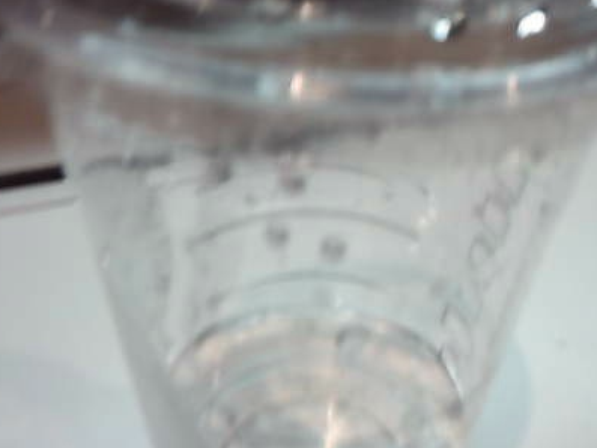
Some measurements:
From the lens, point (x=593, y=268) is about 272 mm away.
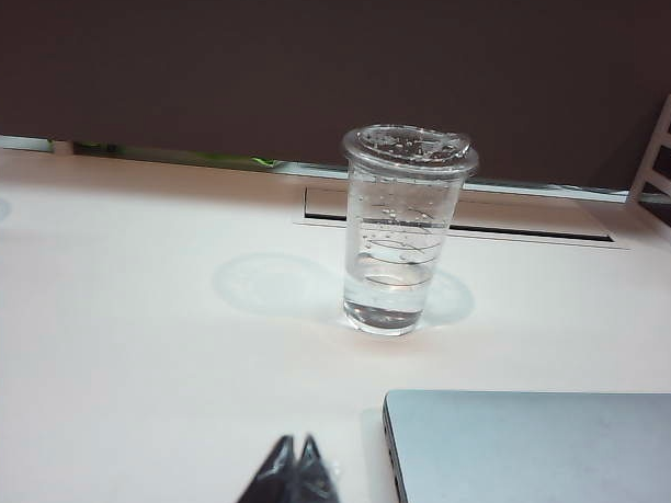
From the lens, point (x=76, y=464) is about 272 mm away.
